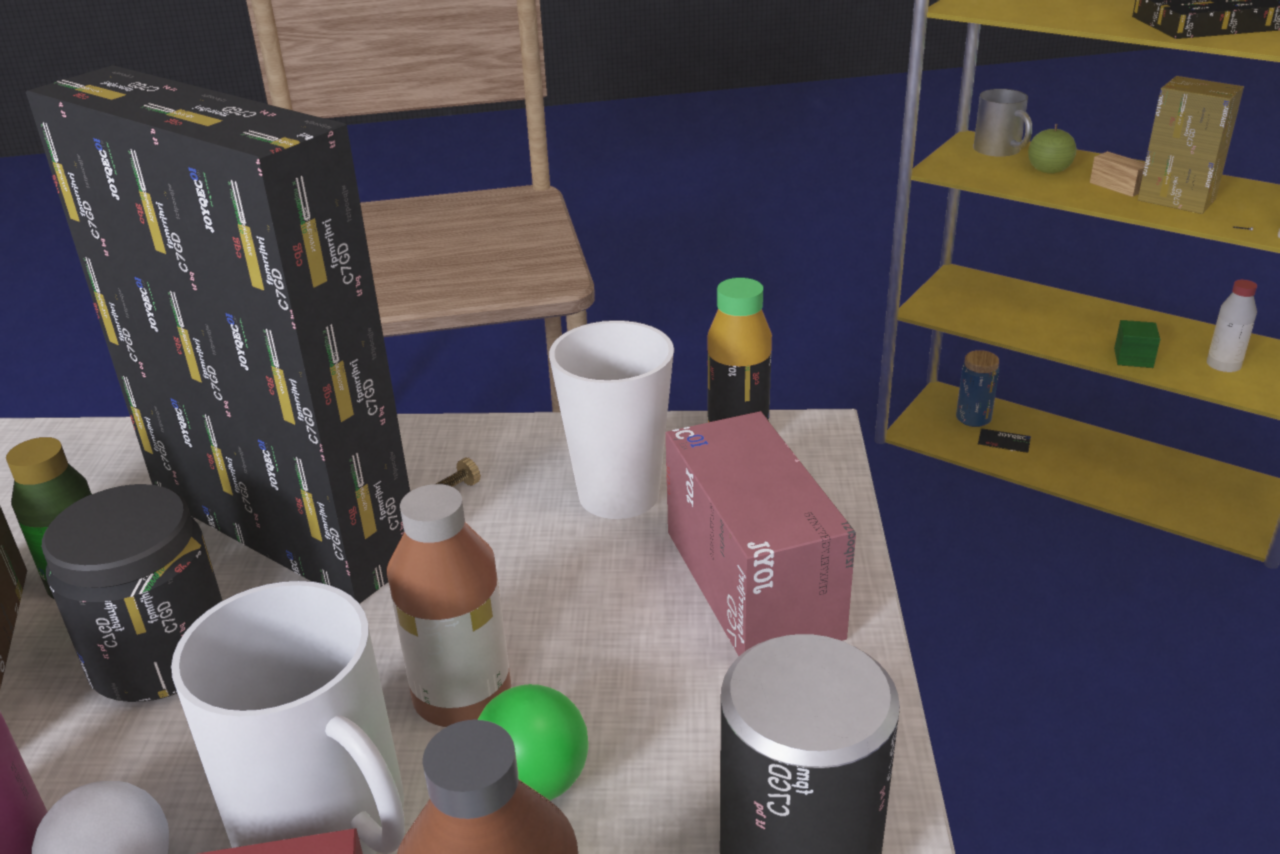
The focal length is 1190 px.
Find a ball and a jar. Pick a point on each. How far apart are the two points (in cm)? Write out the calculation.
Ball: pixel (542, 736), depth ≈ 55.5 cm
Jar: pixel (129, 585), depth ≈ 60.8 cm
Difference in the image plane ≈ 22.5 cm
Depth difference = 60.8 − 55.5 = 5.3 cm
Distance = √(difference in the image plane² + depth difference²) = √(22.5² + 5.3²) = 23.1 cm
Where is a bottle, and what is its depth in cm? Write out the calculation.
Position in the image: (739, 352)
Opposite edges: (708, 350), (770, 350)
Size in pixels = 770 − 708 = 62 px
Physical size ≈ 4.1 cm
Distance = focal length × physical size ÷ size in pixels = 1190 × 4.1 ÷ 62 = 78.7 cm
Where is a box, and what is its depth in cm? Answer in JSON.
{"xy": [758, 532], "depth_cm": 63.1}
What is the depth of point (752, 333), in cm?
78.7
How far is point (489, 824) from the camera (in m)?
0.386
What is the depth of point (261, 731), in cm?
49.4
